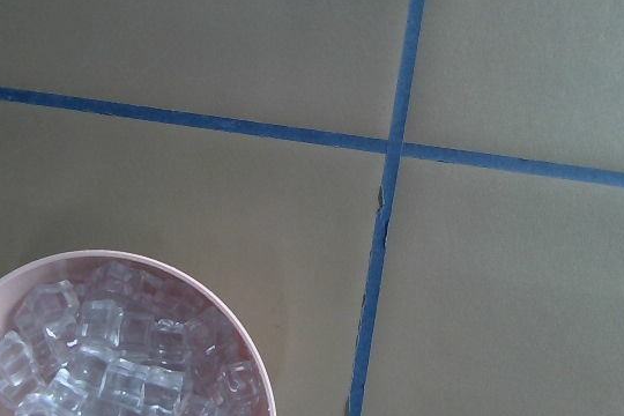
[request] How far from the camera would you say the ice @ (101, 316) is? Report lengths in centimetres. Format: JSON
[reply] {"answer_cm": 33.3}
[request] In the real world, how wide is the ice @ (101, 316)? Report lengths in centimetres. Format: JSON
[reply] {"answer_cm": 2.6}
